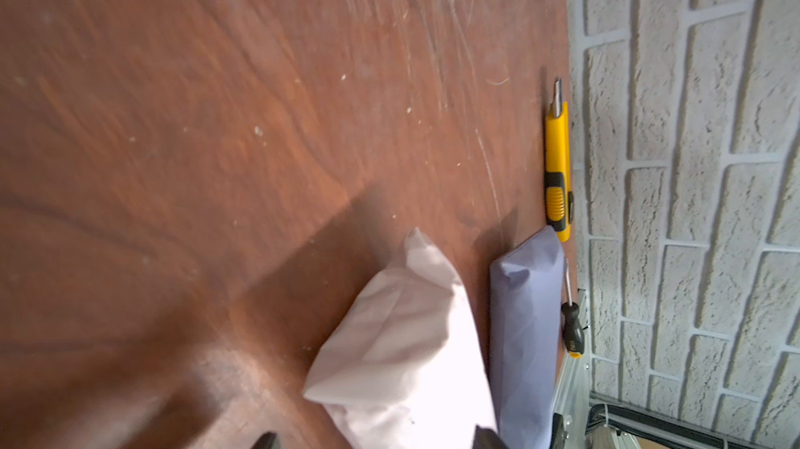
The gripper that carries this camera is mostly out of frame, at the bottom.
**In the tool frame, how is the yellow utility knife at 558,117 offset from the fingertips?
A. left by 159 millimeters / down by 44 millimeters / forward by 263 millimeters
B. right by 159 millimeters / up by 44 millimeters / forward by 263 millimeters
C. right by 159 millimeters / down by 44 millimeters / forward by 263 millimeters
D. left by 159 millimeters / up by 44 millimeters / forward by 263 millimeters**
B

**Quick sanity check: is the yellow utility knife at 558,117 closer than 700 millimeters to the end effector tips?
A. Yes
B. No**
A

